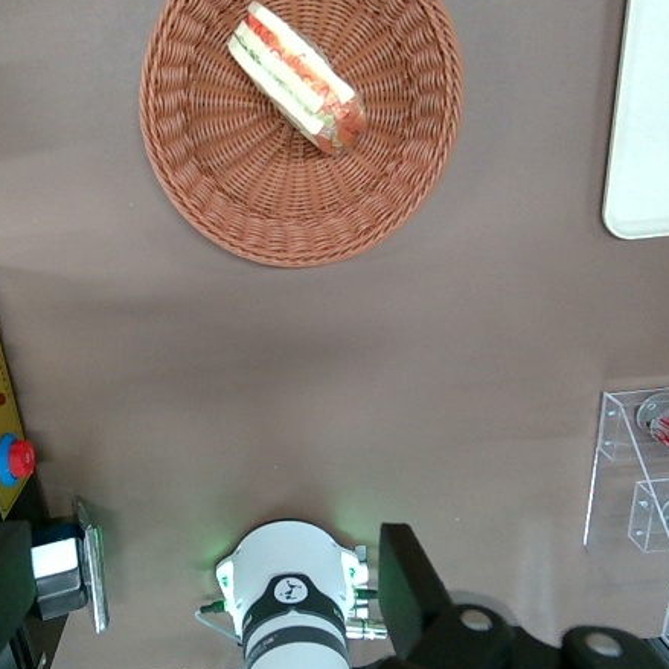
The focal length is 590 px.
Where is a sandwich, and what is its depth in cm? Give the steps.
Pixel: (288, 69)
Edge pixels: (242, 21), (356, 141)
Apparent span = sqrt((356 - 242)^2 + (141 - 21)^2) = 166 px
Actual span ≈ 15.1 cm
Depth = focal length * actual span / apparent span = 590 * 15.1 / 166 = 53.7 cm
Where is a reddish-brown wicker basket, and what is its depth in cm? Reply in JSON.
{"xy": [285, 204], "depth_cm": 60.9}
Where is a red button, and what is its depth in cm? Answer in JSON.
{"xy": [22, 450], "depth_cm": 66.1}
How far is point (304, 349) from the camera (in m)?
0.681
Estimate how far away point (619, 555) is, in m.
0.796
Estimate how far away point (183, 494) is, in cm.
75.1
